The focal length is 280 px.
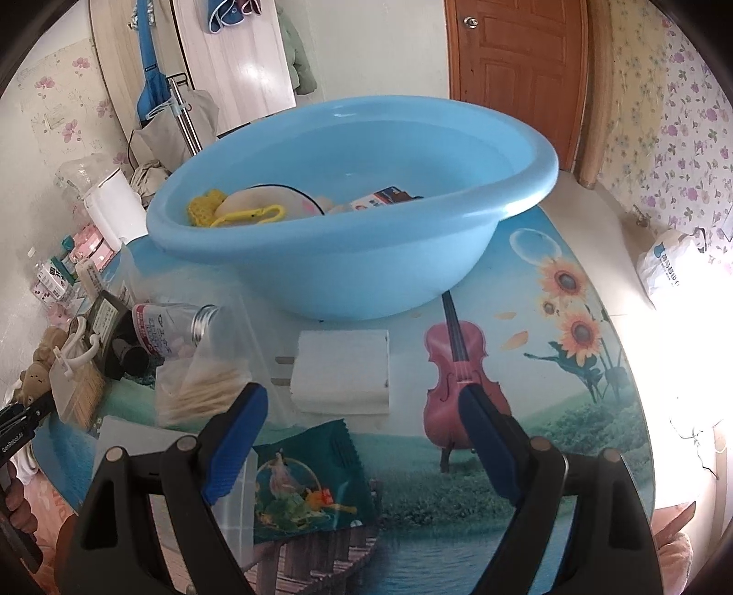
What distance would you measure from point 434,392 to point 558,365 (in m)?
0.079

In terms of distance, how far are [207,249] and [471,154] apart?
8.30 inches

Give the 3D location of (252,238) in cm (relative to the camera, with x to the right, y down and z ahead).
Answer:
(-3.2, -2.0, 7.4)

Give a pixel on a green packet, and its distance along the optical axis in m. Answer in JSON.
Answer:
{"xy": [307, 485], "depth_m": 0.108}

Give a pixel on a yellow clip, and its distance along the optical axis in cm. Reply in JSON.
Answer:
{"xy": [257, 215], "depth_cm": 13.4}

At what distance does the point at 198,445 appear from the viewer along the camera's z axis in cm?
6.7

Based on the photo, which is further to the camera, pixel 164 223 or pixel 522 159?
pixel 522 159

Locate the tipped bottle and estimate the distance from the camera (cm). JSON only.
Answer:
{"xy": [161, 330], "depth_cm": 14.9}

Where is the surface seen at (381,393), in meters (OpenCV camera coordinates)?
(0.008, 0.036, 0.117)

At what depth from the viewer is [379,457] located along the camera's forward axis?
120mm

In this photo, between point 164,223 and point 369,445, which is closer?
point 164,223

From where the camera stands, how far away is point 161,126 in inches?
21.61

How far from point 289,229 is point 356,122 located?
9.04 inches

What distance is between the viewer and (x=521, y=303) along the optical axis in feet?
0.544

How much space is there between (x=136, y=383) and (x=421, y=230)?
0.223 m

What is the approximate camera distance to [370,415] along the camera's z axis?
0.135m

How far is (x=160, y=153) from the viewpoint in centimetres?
62.9

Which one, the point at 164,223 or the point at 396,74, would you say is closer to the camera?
the point at 164,223

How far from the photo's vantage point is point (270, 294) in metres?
0.145

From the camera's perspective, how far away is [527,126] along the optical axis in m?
0.137
